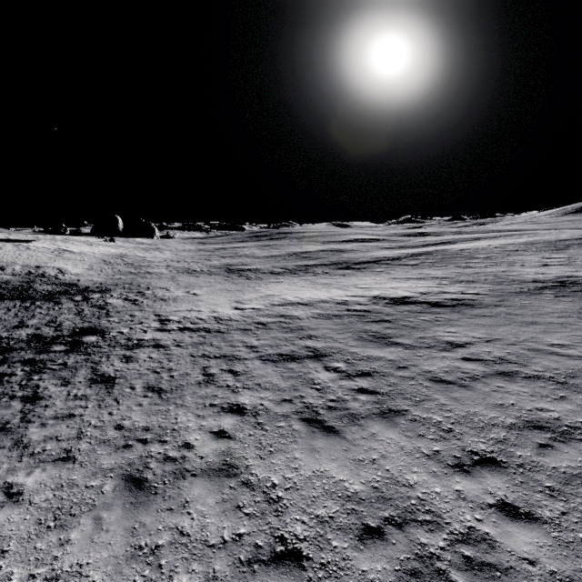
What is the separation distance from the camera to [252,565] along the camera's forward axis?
14.1 feet

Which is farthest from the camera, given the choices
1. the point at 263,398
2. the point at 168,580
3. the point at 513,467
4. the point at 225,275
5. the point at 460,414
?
the point at 225,275

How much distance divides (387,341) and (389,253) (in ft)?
102

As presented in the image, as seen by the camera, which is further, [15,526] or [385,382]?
[385,382]

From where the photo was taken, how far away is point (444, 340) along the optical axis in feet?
37.9

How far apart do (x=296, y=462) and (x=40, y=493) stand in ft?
17.2

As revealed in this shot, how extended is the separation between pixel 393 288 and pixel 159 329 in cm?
1612

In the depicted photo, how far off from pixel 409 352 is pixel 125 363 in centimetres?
1146

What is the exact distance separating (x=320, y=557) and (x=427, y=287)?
19.3 m

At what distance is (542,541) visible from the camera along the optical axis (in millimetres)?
4215

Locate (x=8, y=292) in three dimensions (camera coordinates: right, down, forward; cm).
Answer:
(-2697, 13, 2780)

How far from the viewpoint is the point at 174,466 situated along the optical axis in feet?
20.6

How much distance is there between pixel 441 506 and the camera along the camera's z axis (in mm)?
4887

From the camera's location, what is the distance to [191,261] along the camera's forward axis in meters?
46.7

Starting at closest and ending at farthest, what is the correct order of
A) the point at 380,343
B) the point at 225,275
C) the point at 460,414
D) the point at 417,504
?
the point at 417,504, the point at 460,414, the point at 380,343, the point at 225,275

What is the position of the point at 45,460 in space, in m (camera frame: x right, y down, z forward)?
(-5.80, 4.00, 6.86)

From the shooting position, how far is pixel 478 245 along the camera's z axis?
37.7 meters

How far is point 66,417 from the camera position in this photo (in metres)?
8.54

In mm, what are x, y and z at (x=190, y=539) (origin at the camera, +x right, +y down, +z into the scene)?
(-1633, 4043, 4730)

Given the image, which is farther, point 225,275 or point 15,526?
point 225,275

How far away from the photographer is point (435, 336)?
12031mm

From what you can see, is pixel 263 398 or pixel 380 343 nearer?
pixel 263 398

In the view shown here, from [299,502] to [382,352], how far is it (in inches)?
272
